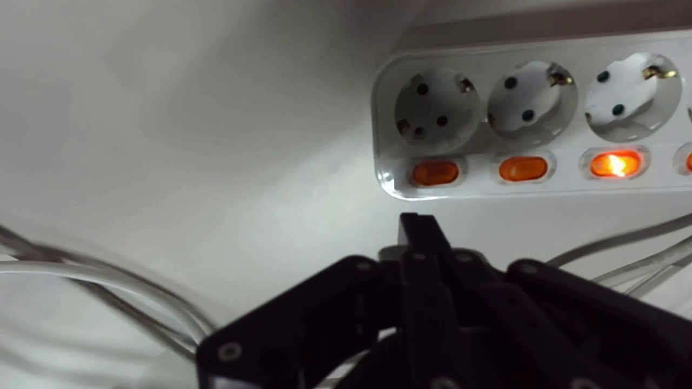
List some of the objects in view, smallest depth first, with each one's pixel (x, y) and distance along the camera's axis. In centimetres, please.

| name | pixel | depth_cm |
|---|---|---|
| white power strip | [566, 104] | 18.4 |
| white cable | [662, 261] | 25.0 |
| gray cable | [558, 262] | 25.9 |
| white cable | [105, 278] | 26.3 |
| gray cable | [179, 342] | 29.3 |

